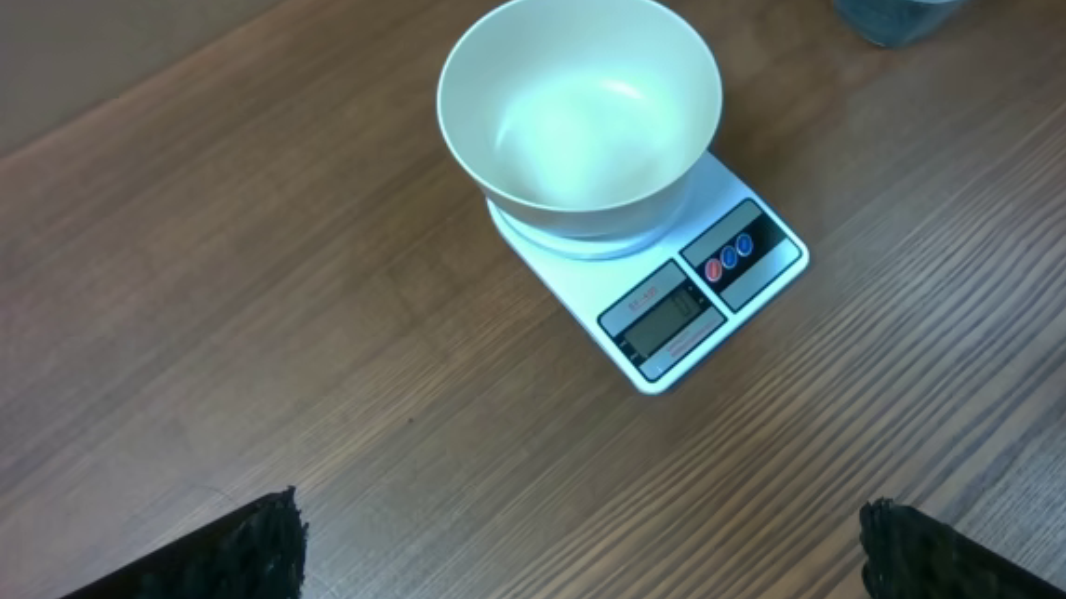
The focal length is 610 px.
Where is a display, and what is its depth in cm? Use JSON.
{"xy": [676, 311], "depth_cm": 39.3}
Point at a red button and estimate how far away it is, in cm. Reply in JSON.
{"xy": [713, 268], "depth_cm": 40.1}
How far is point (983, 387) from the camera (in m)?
0.392
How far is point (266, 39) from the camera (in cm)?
50.6
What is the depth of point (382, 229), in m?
0.440
